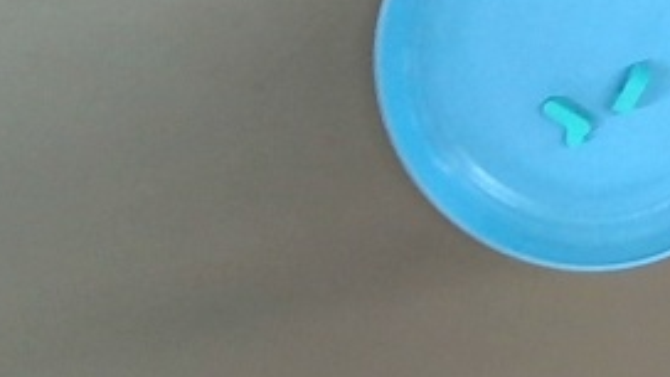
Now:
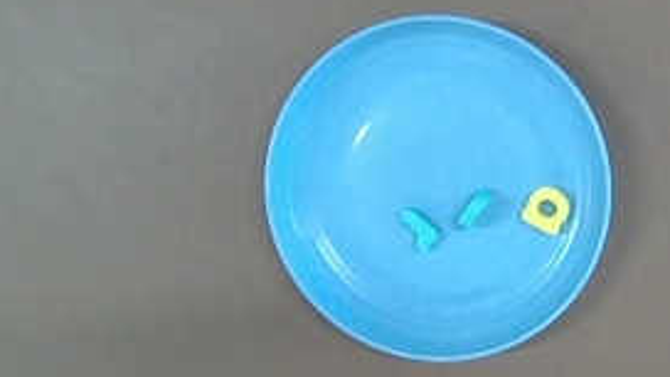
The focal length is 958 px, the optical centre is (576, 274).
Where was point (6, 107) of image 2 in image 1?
[67, 48]
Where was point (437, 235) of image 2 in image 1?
[589, 125]
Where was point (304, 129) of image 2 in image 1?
[411, 25]
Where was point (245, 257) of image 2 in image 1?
[371, 177]
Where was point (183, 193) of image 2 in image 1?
[287, 116]
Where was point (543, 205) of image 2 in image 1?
out of view
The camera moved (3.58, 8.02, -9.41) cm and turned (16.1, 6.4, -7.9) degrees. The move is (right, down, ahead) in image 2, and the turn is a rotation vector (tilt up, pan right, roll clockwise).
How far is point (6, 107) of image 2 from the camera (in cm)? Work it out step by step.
Match in image 1: (67, 48)
Lens distortion: too large to triangulate
Depth ~ 56.1 cm
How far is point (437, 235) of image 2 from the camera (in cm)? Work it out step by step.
Match in image 1: (589, 125)
Lens distortion: small
Without the rotation = (589, 125) rotated by (-16.1, -6.4, 7.9) degrees = (483, 391)
Shift in y = 391 - 235 = 156 px
Pixels from centre = 391 - 274 = 117 px
Depth = (focal length * move down - pixels from centre * move ahead) / shift = (958 * 8.02 - 117 * (-9.41)) / 156 = (7683.16 - (-1100.97)) / 156 = 8784.13 / 156 = 56.3 cm
